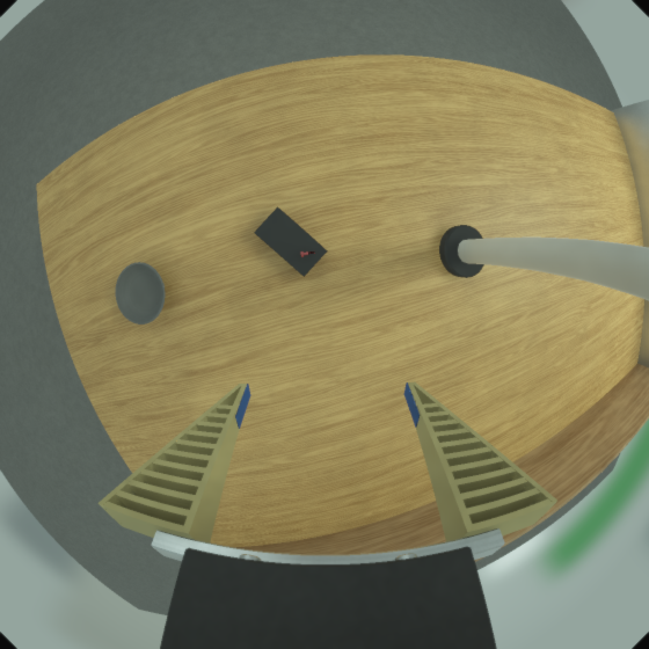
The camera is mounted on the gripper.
(1) If I drew a straight line from pixel (584, 292) to the box @ (290, 241), how long would it be?
Solution: The Euclidean distance from pixel (584, 292) to the box @ (290, 241) measures 28.2 inches.
(2) If I drew a straight line from pixel (194, 208) to the bowl @ (140, 293), how long would it be?
Solution: The Euclidean distance from pixel (194, 208) to the bowl @ (140, 293) measures 6.4 inches.
(3) If I drew a straight line from pixel (440, 330) to pixel (186, 290), how long would it be?
Solution: The Euclidean distance from pixel (440, 330) to pixel (186, 290) measures 16.9 inches.
